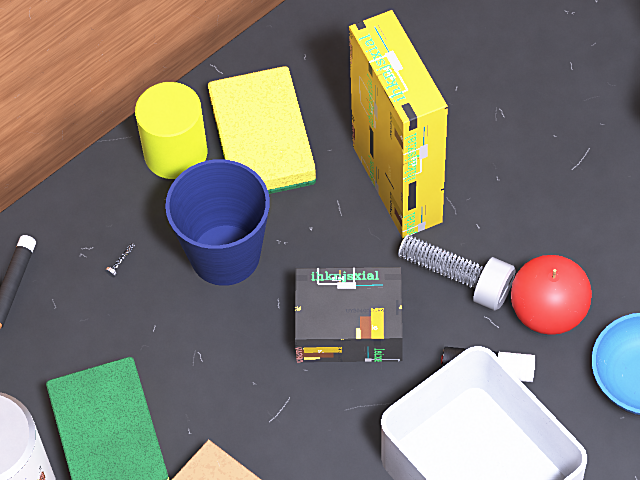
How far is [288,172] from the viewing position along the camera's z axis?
1588 millimetres

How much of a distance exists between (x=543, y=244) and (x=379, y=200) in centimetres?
13.7

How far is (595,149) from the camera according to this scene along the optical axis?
161.9cm

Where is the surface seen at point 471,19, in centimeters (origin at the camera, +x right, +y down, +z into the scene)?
(13.0, -18.9, 168.8)

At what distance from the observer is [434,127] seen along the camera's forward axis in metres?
1.46

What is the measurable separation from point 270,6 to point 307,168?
0.65 meters

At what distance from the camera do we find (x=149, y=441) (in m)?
1.47

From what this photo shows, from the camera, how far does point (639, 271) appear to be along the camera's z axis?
156.1 cm

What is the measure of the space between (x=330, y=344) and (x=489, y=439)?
0.460 ft

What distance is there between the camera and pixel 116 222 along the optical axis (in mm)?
1598

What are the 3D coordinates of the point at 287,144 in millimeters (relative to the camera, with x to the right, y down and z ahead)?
(-26, -78, 1601)

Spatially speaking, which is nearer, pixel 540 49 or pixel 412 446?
pixel 412 446

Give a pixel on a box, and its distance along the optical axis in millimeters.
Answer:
(398, 123), 1450 millimeters

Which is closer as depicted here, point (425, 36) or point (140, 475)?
point (140, 475)

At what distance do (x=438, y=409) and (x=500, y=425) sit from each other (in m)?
0.05

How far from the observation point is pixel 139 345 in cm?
154.2

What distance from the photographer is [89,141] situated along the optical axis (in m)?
2.12
